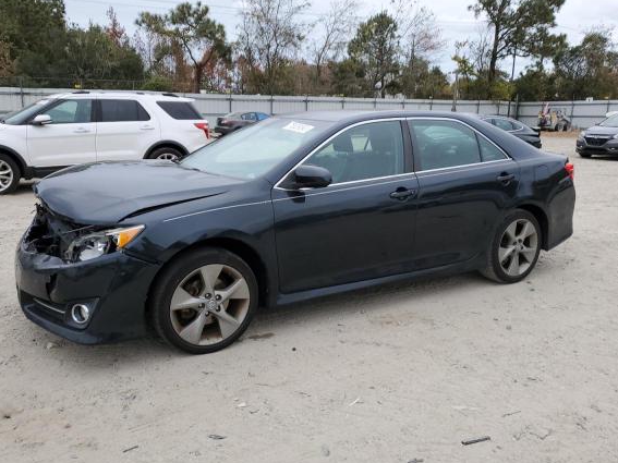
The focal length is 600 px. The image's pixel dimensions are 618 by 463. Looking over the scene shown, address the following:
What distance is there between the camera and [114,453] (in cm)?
284

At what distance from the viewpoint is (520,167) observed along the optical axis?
5.34 m

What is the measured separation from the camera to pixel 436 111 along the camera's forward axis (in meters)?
5.16

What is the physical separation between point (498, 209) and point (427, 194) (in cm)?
83

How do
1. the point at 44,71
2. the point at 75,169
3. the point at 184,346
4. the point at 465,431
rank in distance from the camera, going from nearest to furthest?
the point at 465,431 < the point at 184,346 < the point at 75,169 < the point at 44,71

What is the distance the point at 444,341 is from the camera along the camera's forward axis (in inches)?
167

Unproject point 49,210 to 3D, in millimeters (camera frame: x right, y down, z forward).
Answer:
(-1683, -134, 3882)

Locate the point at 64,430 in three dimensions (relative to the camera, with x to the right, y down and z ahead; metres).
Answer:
(-1.24, 1.01, 3.03)

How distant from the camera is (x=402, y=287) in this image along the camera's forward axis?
5380 mm

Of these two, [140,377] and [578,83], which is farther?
[578,83]

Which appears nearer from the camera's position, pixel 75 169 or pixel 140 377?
pixel 140 377

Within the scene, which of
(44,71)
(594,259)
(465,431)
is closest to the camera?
(465,431)

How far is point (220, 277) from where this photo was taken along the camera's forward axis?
387cm

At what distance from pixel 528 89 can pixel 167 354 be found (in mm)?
50436

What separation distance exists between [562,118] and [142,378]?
43.4 m

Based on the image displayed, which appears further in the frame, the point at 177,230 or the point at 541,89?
the point at 541,89

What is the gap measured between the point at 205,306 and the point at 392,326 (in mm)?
1460

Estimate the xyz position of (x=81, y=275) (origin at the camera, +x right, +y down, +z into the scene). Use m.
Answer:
(-1.30, 0.25, 3.43)

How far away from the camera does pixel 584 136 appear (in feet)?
64.0

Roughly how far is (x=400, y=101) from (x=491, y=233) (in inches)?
1412

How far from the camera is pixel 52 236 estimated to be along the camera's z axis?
3.80 m

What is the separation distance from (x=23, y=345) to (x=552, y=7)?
5542 cm

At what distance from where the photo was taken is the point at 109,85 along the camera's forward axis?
29787 millimetres
